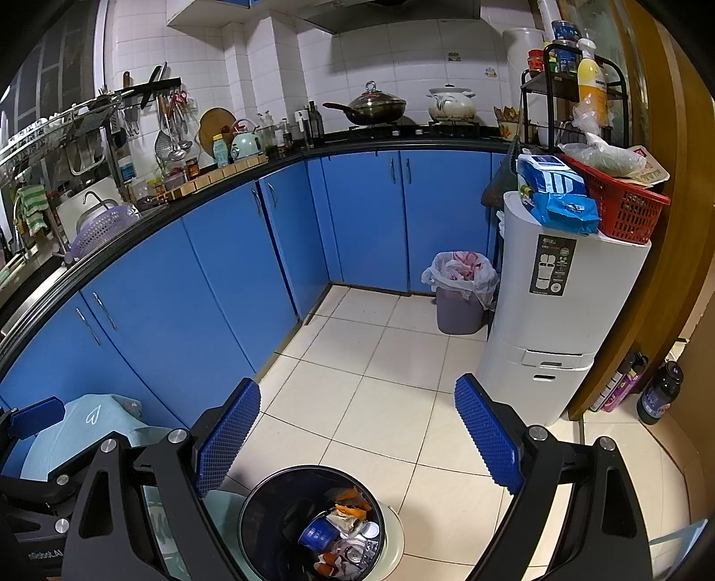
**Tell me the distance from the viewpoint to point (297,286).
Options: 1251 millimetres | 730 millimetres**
1251 millimetres

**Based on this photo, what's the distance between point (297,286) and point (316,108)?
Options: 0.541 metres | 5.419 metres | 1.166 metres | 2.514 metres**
1.166 metres

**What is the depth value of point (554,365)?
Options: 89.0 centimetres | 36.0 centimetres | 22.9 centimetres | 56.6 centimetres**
56.6 centimetres

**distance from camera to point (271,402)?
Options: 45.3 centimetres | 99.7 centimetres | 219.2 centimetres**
99.7 centimetres

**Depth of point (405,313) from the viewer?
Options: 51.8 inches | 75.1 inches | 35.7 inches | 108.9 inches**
51.8 inches

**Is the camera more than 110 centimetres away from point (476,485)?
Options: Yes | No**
No

